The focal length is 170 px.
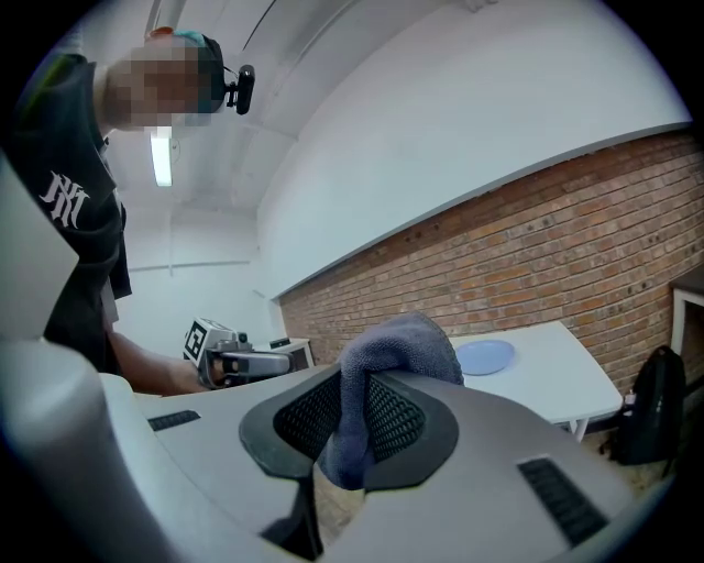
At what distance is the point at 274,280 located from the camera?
2.204m

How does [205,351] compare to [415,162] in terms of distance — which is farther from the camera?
[415,162]

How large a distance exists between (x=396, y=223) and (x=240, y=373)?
930mm

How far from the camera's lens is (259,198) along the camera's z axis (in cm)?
240.1

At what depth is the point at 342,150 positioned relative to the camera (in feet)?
3.616

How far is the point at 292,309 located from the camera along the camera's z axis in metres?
2.238

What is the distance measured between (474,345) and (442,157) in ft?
2.963

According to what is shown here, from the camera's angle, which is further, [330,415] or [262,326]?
[262,326]

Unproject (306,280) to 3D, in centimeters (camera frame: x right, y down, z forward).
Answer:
(-49.7, -3.3, 177.5)

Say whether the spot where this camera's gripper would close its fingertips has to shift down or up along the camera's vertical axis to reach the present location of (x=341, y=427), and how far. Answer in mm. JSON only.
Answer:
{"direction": "down", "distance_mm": 47}

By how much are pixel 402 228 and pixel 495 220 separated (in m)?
0.499

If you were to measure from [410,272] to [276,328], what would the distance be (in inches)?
89.56

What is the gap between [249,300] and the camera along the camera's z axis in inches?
91.84

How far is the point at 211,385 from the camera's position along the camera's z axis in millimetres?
179

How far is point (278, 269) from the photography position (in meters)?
2.062

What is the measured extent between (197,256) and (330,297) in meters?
2.215

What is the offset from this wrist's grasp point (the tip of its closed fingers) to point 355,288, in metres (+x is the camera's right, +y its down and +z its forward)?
(0.039, -0.014, 1.241)

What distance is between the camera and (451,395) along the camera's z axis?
2.41 inches

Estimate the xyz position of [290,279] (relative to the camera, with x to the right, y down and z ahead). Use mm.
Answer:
(-699, -47, 1839)

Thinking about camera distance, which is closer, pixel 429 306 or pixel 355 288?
pixel 429 306

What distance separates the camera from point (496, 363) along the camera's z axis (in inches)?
17.78

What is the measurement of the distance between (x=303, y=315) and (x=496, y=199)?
6.880ft

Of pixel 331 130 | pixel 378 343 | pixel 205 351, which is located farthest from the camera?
pixel 331 130

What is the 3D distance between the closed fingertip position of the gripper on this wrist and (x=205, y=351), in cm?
22.6

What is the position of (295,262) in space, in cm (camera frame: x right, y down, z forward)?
(-60.9, -23.4, 172.6)

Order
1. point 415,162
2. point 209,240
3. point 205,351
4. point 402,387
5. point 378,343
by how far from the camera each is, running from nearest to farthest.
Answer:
point 402,387 < point 378,343 < point 205,351 < point 415,162 < point 209,240

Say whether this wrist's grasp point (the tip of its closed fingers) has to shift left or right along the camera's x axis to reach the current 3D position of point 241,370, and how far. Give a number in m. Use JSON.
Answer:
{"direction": "left", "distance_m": 0.152}
